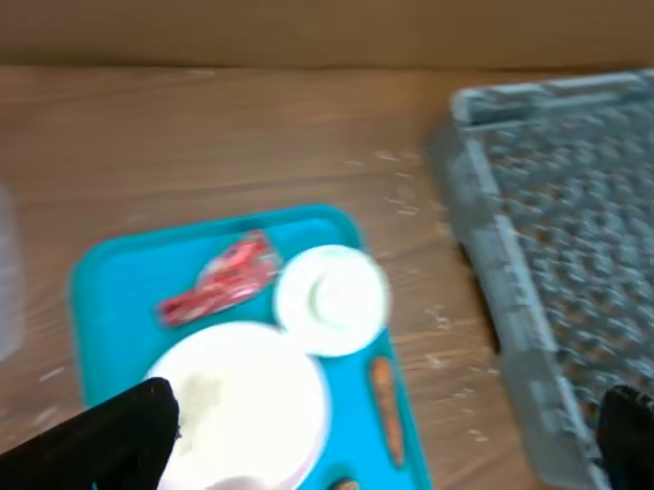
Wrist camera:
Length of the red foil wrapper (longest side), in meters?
My estimate is 0.129 meters.
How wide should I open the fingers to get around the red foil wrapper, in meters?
0.049 meters
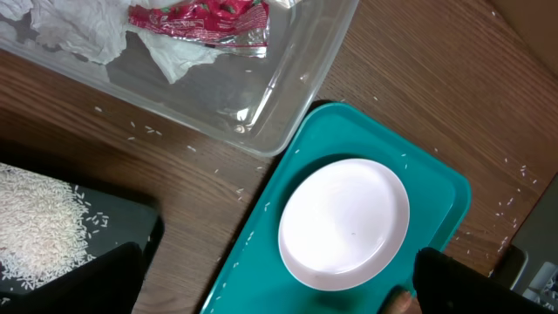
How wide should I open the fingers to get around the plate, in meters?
0.192 meters
